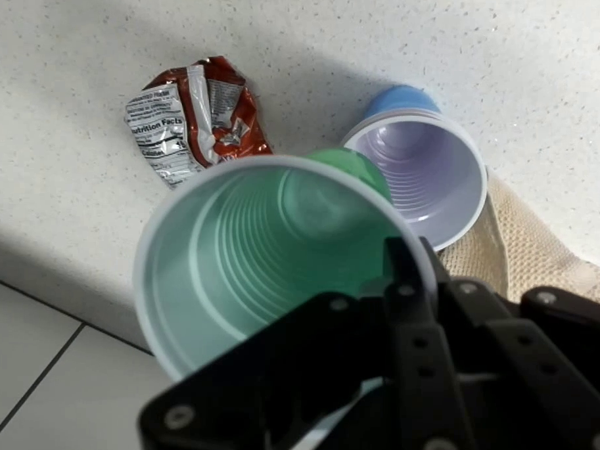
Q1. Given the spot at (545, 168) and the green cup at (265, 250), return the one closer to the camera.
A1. green cup at (265, 250)

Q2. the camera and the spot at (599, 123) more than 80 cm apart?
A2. No

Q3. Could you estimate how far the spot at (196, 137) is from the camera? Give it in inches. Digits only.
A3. 15.1

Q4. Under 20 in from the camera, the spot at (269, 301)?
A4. Yes

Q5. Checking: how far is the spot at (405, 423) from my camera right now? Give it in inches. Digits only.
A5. 2.9

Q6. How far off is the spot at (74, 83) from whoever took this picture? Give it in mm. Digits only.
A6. 437

